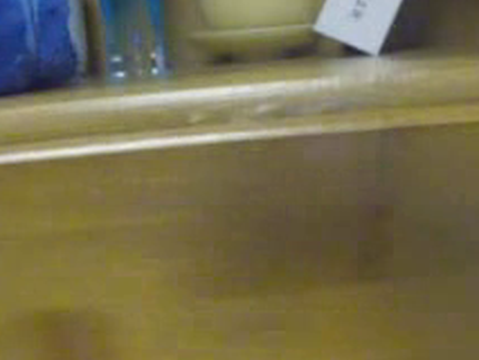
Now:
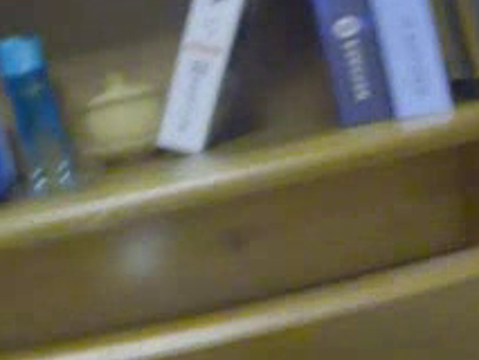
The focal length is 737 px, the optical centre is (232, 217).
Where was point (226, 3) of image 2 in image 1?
out of view
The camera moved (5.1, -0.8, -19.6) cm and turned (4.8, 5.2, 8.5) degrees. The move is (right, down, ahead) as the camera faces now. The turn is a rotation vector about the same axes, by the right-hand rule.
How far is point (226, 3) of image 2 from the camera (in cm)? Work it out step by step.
Match in image 1: out of view, so can't triangulate
Depth ≈ 51.8 cm
